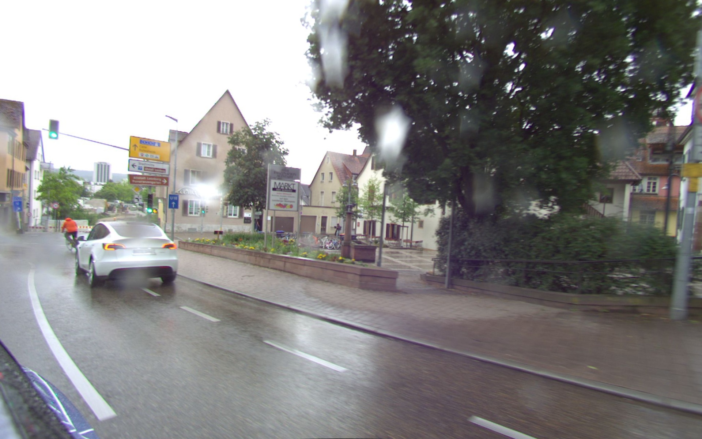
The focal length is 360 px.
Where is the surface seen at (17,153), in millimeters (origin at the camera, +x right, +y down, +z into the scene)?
(-34336, -6587, 38211)

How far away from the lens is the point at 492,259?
9674 millimetres

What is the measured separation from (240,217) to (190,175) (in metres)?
6.95

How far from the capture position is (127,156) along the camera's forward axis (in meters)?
19.9

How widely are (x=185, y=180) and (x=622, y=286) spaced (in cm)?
3986

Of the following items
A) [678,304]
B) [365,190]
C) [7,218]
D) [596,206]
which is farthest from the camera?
[7,218]

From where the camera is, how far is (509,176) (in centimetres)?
766

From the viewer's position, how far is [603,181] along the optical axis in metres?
8.64

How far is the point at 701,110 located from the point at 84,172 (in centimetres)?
2361

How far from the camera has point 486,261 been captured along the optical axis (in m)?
9.48

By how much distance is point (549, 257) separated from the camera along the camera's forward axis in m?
7.62

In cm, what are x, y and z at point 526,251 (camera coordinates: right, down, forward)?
(409, 74, 824)

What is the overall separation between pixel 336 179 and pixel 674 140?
43.6 metres

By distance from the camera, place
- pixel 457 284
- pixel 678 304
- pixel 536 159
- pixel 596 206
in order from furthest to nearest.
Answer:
pixel 457 284
pixel 596 206
pixel 536 159
pixel 678 304

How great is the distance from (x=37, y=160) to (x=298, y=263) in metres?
62.9

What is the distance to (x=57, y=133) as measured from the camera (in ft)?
58.9

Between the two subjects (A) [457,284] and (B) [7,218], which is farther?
(B) [7,218]

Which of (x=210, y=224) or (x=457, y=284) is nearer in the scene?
(x=457, y=284)

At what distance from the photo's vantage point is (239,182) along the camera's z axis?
1954 cm

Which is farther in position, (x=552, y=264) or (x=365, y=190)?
(x=365, y=190)

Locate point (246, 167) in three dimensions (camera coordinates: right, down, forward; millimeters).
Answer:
(-5517, -2752, 20431)

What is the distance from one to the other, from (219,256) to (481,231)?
11.4m

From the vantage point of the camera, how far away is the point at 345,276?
28.3ft
